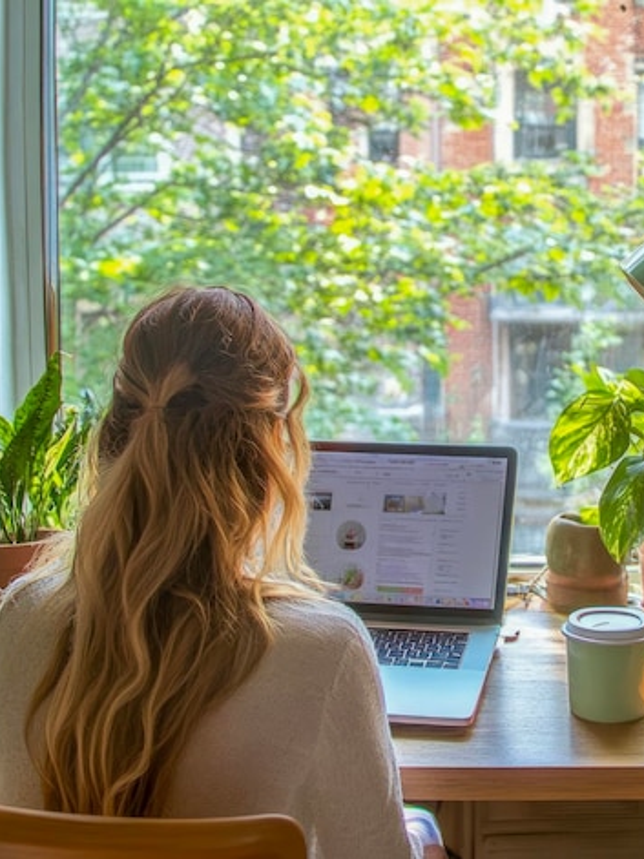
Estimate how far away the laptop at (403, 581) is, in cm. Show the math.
Endpoints: (410, 444), (410, 725)
Real span ≈ 38.7 cm
Span in the image = 725 - 444 = 281 px
Focal length ≈ 1200 px
Distance = focal length × real span / span in the image = 1200 × 38.7 / 281 = 165.3 cm
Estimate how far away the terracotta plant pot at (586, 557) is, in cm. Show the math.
Endpoints: (567, 513), (567, 613)
Real span ≈ 14.4 cm
Span in the image = 613 - 513 = 100 px
Distance = focal length × real span / span in the image = 1200 × 14.4 / 100 = 172.8 cm
